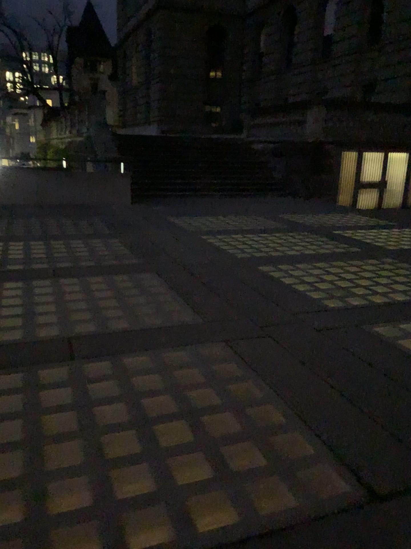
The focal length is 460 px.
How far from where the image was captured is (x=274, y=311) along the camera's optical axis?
4.27 metres

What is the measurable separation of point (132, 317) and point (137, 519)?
2210 millimetres

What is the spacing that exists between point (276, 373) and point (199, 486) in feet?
3.93

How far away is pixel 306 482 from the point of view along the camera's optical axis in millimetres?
2047

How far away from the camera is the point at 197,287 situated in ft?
15.8

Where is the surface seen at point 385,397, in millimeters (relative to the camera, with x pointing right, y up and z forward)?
(1110, -787, 2803)

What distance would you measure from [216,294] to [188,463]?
2.60m

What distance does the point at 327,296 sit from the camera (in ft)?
15.6

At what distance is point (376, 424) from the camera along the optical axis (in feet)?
8.23

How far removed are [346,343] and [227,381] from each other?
3.93 feet

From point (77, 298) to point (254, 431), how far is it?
247cm

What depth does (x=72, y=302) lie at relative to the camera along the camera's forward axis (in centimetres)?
420

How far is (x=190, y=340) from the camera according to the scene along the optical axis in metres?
3.50

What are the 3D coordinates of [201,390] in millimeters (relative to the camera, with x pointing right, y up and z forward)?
(-21, -743, 2785)

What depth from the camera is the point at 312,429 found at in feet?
8.03

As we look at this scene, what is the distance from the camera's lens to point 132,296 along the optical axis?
4.46 metres

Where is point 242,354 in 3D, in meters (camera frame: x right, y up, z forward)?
(0.27, -0.62, 3.33)
